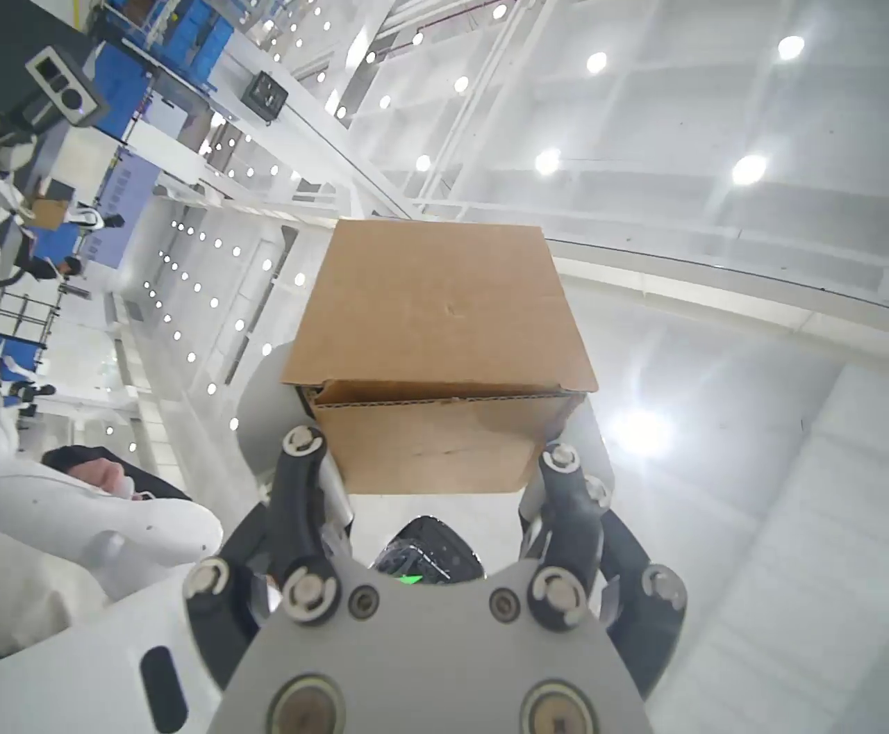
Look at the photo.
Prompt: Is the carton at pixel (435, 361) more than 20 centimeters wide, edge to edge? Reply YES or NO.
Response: NO

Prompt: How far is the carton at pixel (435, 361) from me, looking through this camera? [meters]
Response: 0.091 meters

